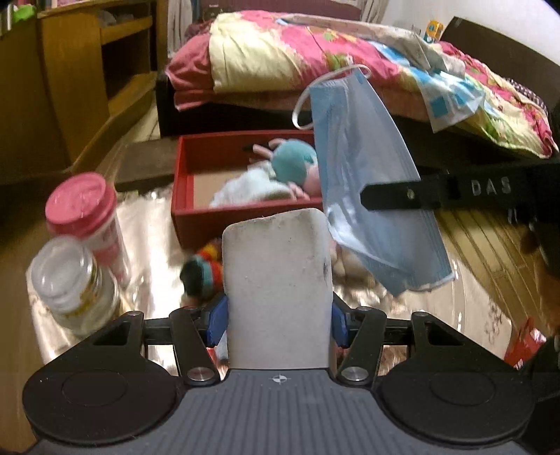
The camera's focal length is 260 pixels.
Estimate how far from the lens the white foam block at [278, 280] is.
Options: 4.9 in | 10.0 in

4.9 in

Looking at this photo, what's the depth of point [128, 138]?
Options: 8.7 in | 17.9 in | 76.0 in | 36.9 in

36.9 in

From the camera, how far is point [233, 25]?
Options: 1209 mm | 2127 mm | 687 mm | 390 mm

687 mm

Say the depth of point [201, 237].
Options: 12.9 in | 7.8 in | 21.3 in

12.9 in

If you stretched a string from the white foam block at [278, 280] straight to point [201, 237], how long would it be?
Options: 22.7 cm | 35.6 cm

22.7 cm

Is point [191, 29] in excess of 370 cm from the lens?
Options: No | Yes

No

